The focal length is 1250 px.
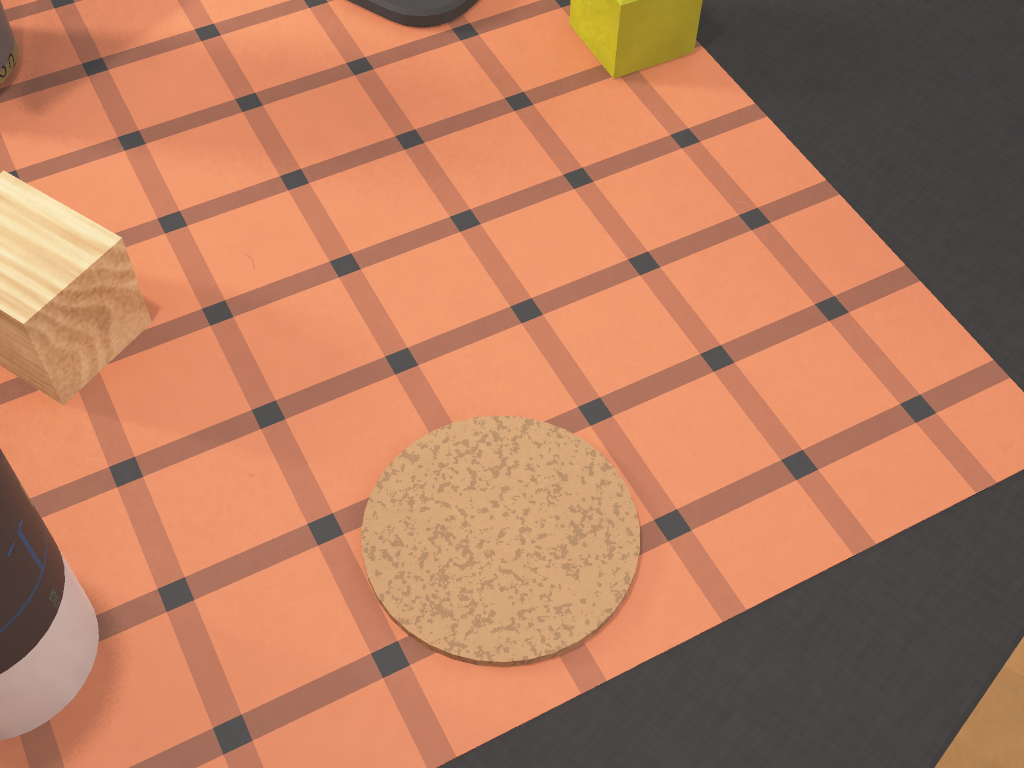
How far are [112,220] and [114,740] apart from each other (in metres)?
0.220

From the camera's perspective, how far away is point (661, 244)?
0.506 m

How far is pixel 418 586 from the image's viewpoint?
16.19 inches

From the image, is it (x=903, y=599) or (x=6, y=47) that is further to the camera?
(x=6, y=47)

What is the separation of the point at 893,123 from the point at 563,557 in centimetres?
26.5

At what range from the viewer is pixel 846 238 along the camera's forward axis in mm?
510

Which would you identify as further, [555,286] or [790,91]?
[790,91]

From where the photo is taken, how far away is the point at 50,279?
428 millimetres

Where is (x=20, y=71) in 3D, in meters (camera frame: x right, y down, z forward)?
(-0.221, -0.140, 0.561)

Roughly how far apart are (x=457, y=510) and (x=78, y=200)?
0.716ft

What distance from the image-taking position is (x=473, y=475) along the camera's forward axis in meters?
0.436

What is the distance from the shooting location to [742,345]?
1.564ft

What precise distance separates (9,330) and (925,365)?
33.3 centimetres

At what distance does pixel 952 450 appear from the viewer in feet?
1.477

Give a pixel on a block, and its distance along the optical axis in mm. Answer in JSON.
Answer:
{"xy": [61, 292], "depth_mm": 426}

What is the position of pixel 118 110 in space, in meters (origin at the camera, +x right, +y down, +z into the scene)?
(-0.173, -0.120, 0.548)

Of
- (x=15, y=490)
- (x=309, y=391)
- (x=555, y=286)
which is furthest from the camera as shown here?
(x=555, y=286)

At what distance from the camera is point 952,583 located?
16.54 inches
